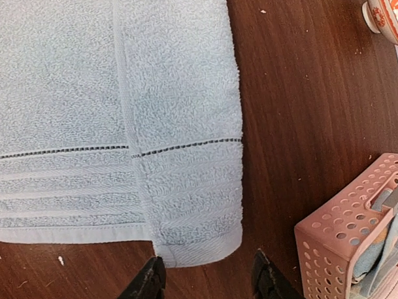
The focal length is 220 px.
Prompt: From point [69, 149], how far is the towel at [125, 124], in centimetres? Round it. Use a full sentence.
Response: The distance separating point [69, 149] and the towel at [125, 124] is roughly 4 cm.

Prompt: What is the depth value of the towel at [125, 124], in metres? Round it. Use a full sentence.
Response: The depth of the towel at [125, 124] is 0.14 m.

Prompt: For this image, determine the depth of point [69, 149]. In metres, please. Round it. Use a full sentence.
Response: Measured from the camera, point [69, 149] is 0.14 m away.

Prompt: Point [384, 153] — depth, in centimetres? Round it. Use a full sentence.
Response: The range from the camera to point [384, 153] is 23 cm.

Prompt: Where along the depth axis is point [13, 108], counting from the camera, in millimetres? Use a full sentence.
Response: The distance between the lens and point [13, 108] is 119 mm.

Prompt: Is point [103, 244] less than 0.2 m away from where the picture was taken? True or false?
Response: true

